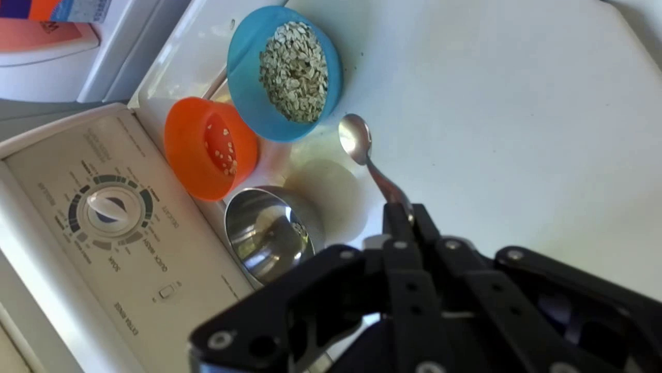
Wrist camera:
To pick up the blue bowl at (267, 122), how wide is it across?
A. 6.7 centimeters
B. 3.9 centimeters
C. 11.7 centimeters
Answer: C
